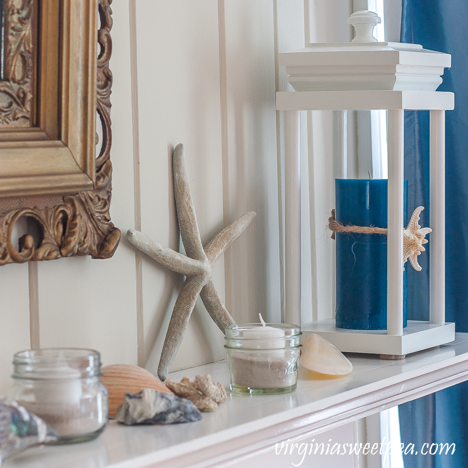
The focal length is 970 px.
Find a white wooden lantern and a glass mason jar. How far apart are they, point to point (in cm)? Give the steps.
White wooden lantern: pixel (391, 92), depth ≈ 92.9 cm
Glass mason jar: pixel (62, 391), depth ≈ 70.4 cm
Gap in the image plane ≈ 37.0 cm
Depth gap = 92.9 − 70.4 = 22.5 cm
Total distance = √(gap in the image plane² + depth gap²) = √(37.0² + 22.5²) = 43.3 cm
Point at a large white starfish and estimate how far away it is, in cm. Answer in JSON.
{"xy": [190, 263], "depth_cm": 89.8}
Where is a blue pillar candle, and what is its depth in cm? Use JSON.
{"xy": [363, 254], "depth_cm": 98.0}
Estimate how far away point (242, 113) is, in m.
0.999
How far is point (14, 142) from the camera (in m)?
0.767
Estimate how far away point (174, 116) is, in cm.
92.1
